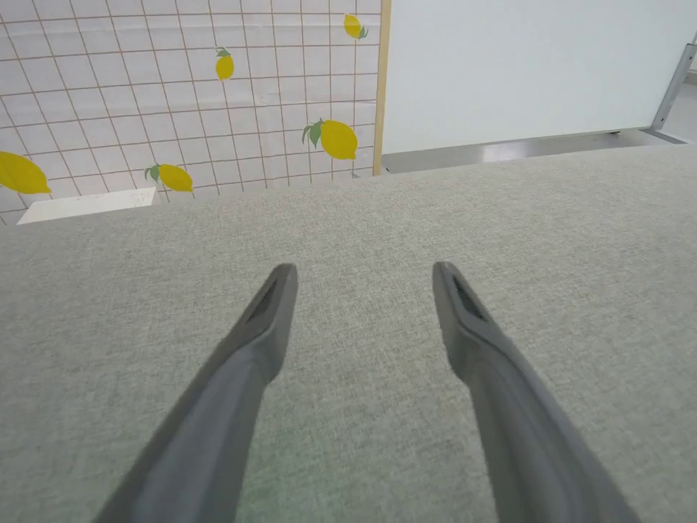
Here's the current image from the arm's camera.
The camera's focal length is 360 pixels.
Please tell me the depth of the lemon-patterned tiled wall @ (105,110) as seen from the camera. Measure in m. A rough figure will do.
~0.61 m.

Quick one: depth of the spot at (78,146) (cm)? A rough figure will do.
~63 cm.

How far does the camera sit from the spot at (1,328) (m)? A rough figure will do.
~0.15 m.

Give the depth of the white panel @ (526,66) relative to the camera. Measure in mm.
~993 mm.

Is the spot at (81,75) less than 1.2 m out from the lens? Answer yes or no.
Yes.

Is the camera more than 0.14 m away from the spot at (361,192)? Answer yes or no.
Yes.

